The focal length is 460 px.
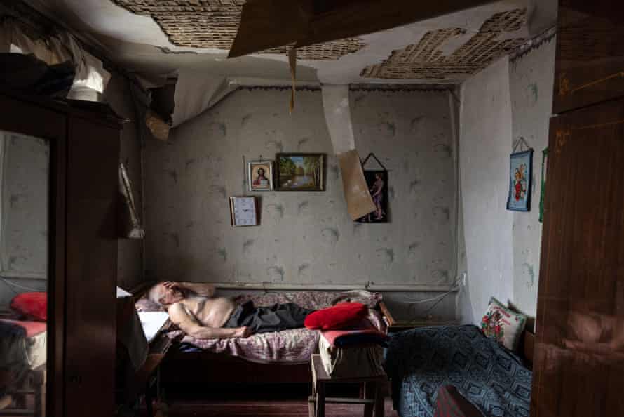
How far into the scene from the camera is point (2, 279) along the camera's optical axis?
113 centimetres

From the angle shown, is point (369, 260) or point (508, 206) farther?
point (369, 260)

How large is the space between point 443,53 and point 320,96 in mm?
1459

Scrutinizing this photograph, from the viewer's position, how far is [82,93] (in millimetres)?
3232

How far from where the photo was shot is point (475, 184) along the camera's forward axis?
4.29 m

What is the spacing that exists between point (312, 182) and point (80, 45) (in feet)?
7.72

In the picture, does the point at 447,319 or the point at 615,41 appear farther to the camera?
the point at 447,319

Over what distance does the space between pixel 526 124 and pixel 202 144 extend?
299cm

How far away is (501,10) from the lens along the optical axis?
104 inches

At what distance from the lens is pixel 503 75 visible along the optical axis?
12.0 feet

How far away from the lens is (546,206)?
0.87 meters

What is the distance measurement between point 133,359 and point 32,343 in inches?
47.0

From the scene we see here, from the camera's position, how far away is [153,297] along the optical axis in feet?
13.9

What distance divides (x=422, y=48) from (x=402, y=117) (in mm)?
1294

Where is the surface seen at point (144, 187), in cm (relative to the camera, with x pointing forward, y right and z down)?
(472, -171, -22)

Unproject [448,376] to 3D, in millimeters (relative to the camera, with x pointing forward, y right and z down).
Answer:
(2908, 857, 1056)

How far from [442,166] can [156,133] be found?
2.85 meters

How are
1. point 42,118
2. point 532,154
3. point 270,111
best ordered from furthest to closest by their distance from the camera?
point 270,111 > point 532,154 > point 42,118

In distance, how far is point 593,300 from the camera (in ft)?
2.37

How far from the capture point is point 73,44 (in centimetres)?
299

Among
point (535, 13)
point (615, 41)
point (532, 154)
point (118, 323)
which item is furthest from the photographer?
point (532, 154)

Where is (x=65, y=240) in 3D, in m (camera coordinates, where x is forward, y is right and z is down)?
(1.25, -0.66, 0.09)

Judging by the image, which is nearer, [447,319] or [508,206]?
[508,206]
